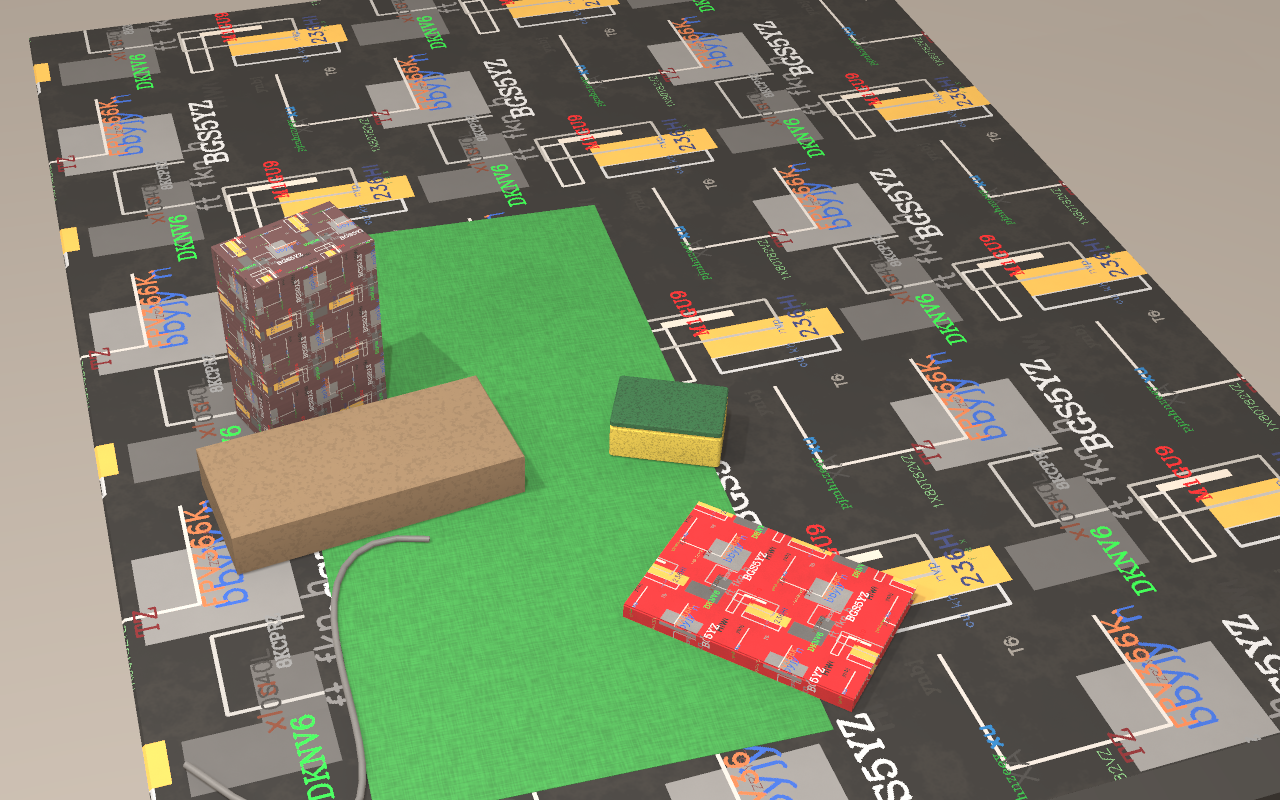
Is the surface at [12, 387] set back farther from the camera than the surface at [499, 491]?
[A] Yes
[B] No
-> A
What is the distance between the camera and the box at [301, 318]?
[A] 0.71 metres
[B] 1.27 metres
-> B
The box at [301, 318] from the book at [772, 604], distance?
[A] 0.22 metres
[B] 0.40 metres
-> B
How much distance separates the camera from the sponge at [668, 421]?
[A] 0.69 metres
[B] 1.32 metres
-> B
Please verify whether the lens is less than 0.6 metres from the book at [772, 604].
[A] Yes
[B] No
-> B
